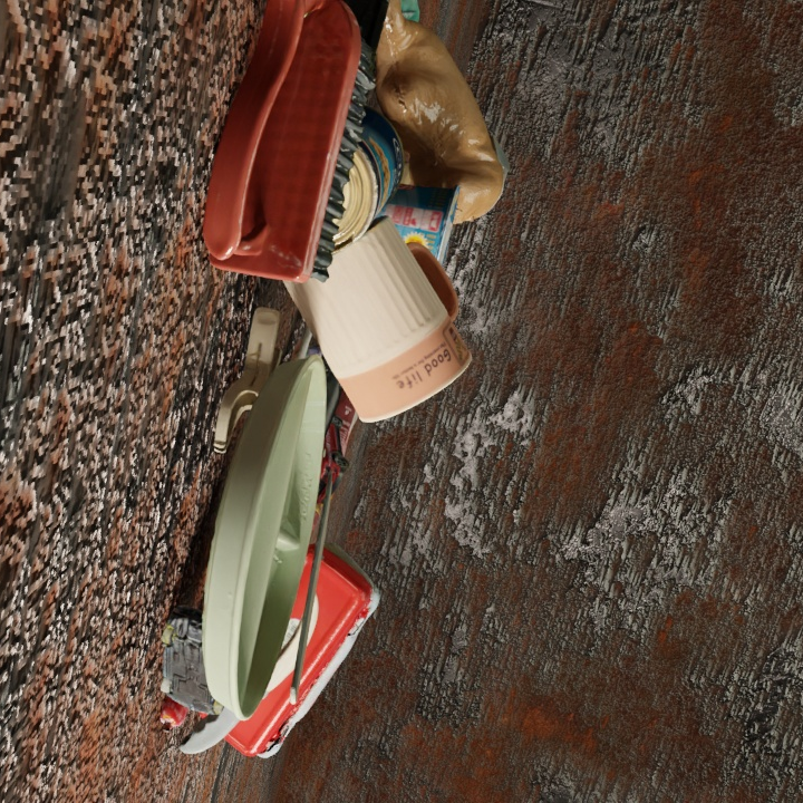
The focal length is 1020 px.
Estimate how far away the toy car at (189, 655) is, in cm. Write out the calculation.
Opposite edges: (178, 607), (197, 712)
Actual size ≈ 7.4 cm
Size in the image = sqrt((197 - 178)^2 + (712 - 607)^2) = 107 px
Distance from the camera = focal length * actual size / size in the image = 1020 * 7.4 / 107 = 70.5 cm
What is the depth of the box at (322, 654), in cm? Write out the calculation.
Opposite edges: (345, 553), (249, 756)
Actual size ≈ 20.3 cm
Size in the image = sqrt((345 - 249)^2 + (756 - 553)^2) = 225 px
Distance from the camera = focal length * actual size / size in the image = 1020 * 20.3 / 225 = 92.0 cm
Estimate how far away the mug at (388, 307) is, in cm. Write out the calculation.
Opposite edges: (336, 250), (425, 400)
Actual size ≈ 11.3 cm
Size in the image = sqrt((425 - 336)^2 + (400 - 250)^2) = 174 px
Distance from the camera = focal length * actual size / size in the image = 1020 * 11.3 / 174 = 66.2 cm
